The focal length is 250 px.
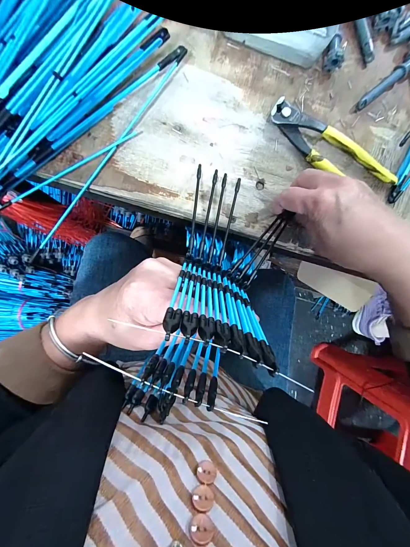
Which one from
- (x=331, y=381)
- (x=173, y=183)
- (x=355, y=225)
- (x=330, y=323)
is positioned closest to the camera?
(x=355, y=225)

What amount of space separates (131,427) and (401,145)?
0.408m

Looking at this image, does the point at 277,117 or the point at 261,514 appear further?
the point at 277,117

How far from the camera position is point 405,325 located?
203 mm

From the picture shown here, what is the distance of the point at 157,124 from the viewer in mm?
262

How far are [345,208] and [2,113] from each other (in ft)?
0.962

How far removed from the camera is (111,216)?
0.832 meters

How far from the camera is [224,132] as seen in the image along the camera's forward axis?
0.273m

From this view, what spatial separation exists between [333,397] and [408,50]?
1007 mm

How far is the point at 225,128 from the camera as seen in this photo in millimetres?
273

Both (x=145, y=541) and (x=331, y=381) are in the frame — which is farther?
(x=331, y=381)

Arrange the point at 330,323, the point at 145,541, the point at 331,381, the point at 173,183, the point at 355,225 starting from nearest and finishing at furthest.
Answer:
1. the point at 145,541
2. the point at 355,225
3. the point at 173,183
4. the point at 331,381
5. the point at 330,323

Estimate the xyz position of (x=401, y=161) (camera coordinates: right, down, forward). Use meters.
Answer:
(0.240, -0.137, 0.302)

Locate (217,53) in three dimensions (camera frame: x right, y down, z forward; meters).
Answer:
(0.013, -0.242, 0.272)

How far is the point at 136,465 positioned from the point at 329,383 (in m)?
1.027

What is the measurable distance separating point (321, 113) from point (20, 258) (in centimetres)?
87.8

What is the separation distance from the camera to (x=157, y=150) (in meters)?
0.262

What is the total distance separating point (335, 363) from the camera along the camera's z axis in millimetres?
1008

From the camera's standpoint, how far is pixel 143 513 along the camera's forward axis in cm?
12.7

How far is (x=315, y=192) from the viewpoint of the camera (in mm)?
205

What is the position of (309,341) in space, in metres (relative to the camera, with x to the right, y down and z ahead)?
(0.463, 0.303, 1.096)

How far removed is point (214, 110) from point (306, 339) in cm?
104.5

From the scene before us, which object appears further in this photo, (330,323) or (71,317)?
(330,323)
